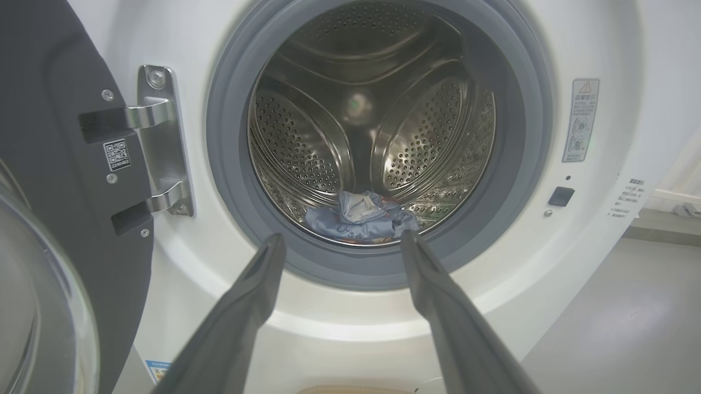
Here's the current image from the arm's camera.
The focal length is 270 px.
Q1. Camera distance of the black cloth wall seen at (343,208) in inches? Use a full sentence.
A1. I don't see any black cloth wall in this image.

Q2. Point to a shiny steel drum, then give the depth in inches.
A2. (306,148), 23.7 inches

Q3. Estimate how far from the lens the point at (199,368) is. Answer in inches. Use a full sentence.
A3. The distance from the camera to the point at (199,368) is 2.2 inches.

